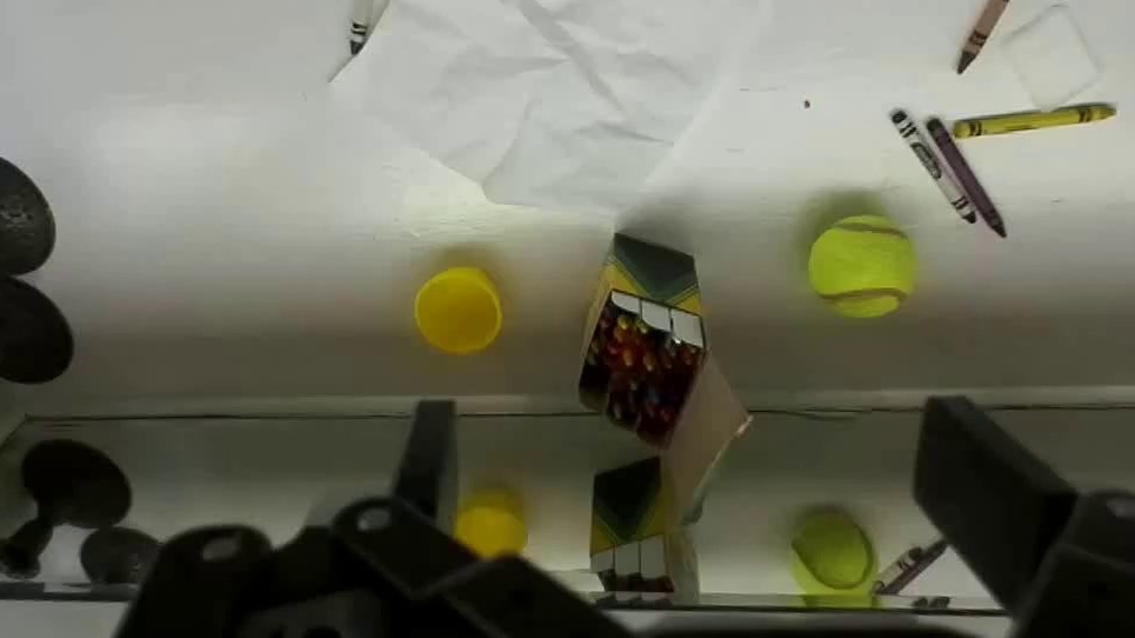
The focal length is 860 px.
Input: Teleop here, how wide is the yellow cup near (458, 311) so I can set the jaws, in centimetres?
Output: around 6.1 cm
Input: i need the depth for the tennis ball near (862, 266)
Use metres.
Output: around 0.510 m
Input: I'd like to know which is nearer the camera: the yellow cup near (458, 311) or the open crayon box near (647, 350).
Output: the open crayon box
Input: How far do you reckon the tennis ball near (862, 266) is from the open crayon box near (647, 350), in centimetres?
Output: around 13.8 cm
